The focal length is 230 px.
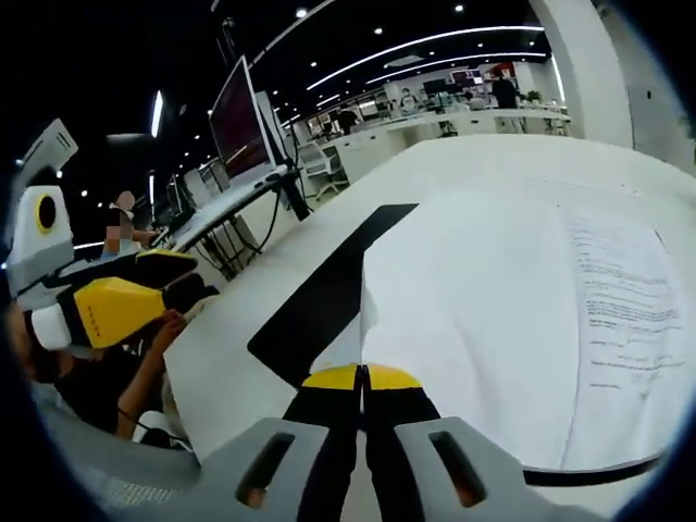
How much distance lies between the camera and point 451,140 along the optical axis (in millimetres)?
757

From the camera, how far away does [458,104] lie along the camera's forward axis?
2345mm

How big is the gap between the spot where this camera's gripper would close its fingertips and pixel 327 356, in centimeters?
6.6

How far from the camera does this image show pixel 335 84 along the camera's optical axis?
4.401 metres

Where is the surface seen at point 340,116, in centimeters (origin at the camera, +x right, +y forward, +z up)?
(-34.5, 407.3, 314.8)

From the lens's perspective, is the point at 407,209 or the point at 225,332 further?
the point at 407,209

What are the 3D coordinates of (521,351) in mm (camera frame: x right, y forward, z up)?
(108, 115, -56)

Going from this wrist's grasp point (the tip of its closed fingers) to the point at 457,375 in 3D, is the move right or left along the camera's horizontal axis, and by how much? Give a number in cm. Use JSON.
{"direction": "right", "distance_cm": 6.0}

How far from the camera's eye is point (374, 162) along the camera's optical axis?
243.4 centimetres

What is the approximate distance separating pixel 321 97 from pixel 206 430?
6361mm

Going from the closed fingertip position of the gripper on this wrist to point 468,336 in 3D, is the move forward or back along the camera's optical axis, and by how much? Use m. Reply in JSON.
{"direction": "forward", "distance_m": 0.021}

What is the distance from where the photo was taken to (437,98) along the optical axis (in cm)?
417.1

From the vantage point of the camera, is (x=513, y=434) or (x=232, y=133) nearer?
(x=513, y=434)

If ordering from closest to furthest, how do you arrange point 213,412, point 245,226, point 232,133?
point 213,412 → point 232,133 → point 245,226

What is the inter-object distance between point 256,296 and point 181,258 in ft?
0.674

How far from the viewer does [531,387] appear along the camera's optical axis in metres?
0.094

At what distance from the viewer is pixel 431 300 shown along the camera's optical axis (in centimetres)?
18.9

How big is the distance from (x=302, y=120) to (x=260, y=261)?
19.475 ft

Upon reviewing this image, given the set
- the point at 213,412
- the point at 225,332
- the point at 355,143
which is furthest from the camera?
the point at 355,143

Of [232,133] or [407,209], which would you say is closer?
[407,209]

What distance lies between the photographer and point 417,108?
4.555 metres

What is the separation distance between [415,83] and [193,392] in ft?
22.005

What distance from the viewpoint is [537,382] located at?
0.306ft

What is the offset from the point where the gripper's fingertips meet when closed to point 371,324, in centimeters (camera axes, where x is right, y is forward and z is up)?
(0.8, 6.6, 1.3)

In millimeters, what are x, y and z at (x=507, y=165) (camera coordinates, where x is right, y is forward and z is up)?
(329, 390, 222)

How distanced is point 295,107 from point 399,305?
6.200m

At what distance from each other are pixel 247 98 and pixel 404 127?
8.220ft
